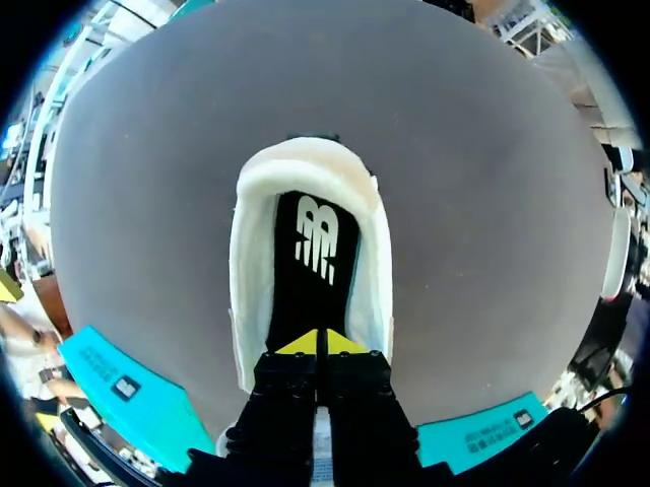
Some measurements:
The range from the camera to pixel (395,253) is 186 millimetres.
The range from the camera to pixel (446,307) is 194 millimetres.
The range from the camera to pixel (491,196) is 167 millimetres.
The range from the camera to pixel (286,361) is 79 millimetres.
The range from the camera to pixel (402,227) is 181 millimetres.
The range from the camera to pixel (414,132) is 162 millimetres.
